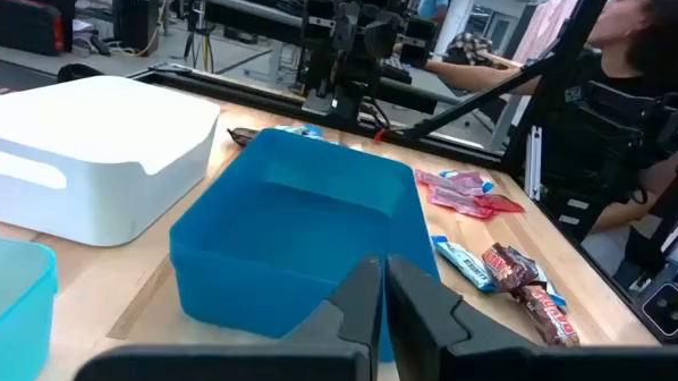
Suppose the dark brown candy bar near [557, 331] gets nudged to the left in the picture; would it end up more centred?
yes

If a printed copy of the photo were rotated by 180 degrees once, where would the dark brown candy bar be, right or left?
left

